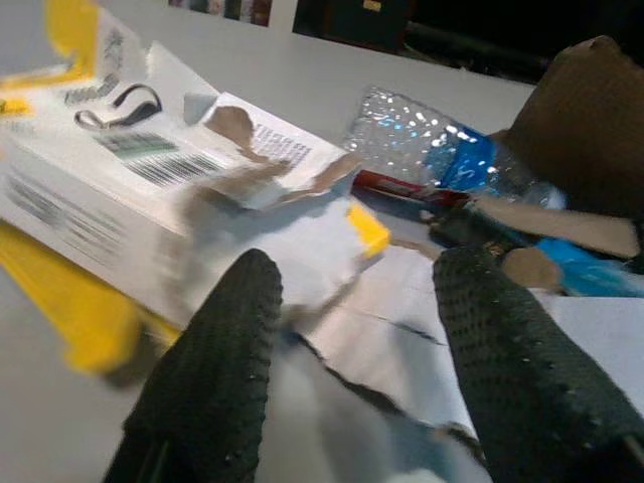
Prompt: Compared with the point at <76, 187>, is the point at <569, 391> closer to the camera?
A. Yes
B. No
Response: A.

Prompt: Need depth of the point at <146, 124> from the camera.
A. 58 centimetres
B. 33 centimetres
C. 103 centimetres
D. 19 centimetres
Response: D.

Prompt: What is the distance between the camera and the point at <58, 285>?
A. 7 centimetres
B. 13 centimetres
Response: B.

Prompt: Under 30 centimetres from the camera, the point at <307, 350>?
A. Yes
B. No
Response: A.

